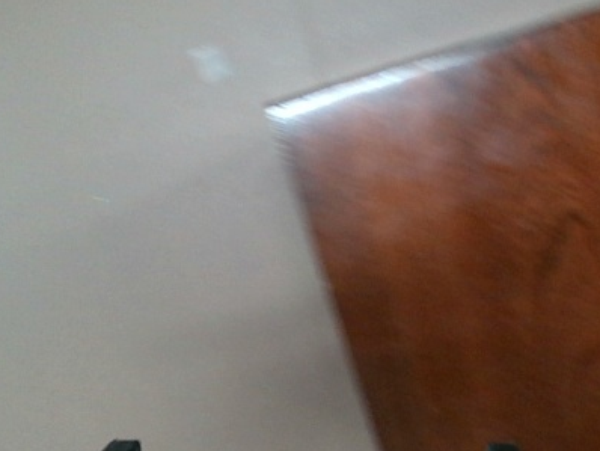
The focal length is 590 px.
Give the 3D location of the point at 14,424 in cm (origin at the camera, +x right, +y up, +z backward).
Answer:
(-28.9, -20.2, -60.8)

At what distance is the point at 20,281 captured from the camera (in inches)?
23.28

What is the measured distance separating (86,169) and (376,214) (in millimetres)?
336

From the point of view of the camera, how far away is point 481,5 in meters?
0.534

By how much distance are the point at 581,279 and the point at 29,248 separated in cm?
49.7

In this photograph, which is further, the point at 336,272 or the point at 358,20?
the point at 358,20

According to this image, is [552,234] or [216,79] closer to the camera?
[552,234]

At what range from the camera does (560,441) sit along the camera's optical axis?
1.184 ft

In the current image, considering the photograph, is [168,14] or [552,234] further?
[168,14]

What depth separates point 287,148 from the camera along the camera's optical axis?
0.353m

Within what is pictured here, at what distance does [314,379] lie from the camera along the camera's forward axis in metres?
0.582

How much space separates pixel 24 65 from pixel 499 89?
1.451 ft

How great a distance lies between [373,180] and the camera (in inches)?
13.82

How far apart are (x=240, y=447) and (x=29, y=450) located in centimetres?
21.6

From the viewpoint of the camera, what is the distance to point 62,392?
23.67 inches

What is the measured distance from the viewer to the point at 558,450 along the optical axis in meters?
0.362

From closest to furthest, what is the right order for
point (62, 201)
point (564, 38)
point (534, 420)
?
1. point (564, 38)
2. point (534, 420)
3. point (62, 201)

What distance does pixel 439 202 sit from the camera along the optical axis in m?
0.350

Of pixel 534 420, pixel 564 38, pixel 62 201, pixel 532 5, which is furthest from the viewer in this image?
pixel 62 201

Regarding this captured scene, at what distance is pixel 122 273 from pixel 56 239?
0.071 m

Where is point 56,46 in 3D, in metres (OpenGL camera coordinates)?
(-0.224, 0.166, -0.564)

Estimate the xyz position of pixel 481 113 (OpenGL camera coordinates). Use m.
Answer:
(0.109, 0.067, -0.343)

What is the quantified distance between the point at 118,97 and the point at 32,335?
25.0 cm
